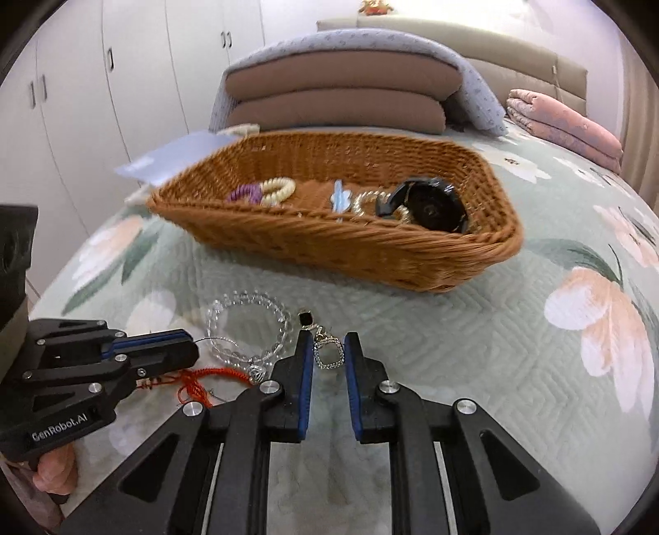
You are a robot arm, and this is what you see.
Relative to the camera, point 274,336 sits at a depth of 0.15m.
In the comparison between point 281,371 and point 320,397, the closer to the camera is point 281,371.
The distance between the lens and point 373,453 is 0.10m.
